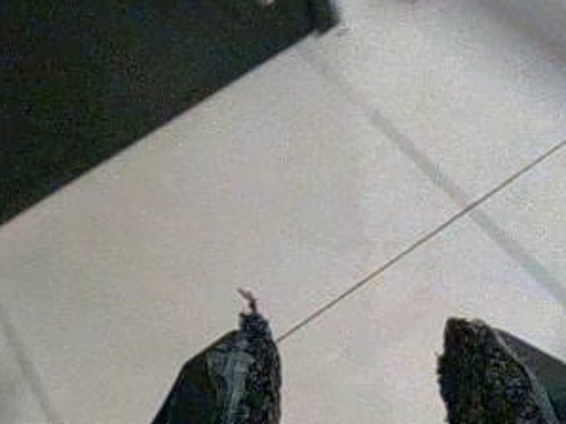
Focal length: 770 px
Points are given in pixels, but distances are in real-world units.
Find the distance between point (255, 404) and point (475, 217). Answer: 88.8 centimeters
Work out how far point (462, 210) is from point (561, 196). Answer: 12.1 centimeters
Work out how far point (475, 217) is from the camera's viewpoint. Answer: 94.3 centimeters
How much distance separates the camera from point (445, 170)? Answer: 99.1 centimeters
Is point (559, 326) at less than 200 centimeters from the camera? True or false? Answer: true
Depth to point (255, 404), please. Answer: 8.9 centimeters
